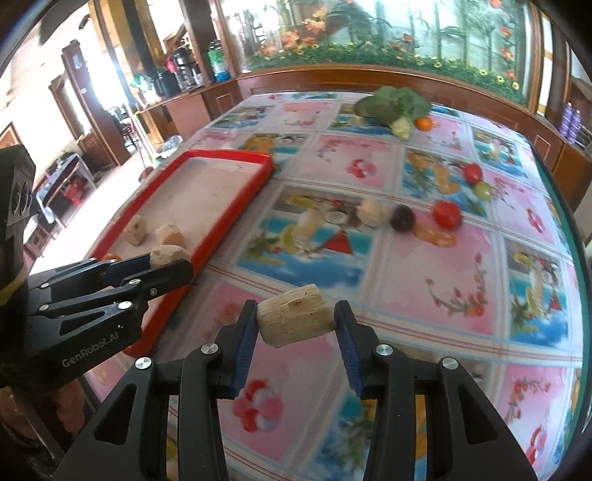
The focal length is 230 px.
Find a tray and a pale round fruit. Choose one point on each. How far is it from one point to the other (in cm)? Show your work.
Tray: pixel (224, 215), depth ≈ 23.1 cm
Pale round fruit: pixel (372, 212), depth ≈ 21.1 cm
Difference in the image plane ≈ 14.9 cm
Depth difference = 23.1 − 21.1 = 2.0 cm
Total distance = √(difference in the image plane² + depth difference²) = √(14.9² + 2.0²) = 15.0 cm
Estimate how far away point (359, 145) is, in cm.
32.2
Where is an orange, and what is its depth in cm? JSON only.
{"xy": [423, 124], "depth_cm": 32.1}
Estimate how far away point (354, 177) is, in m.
0.277
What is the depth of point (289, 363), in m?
0.162
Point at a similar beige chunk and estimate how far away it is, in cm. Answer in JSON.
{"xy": [296, 319], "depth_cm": 10.0}
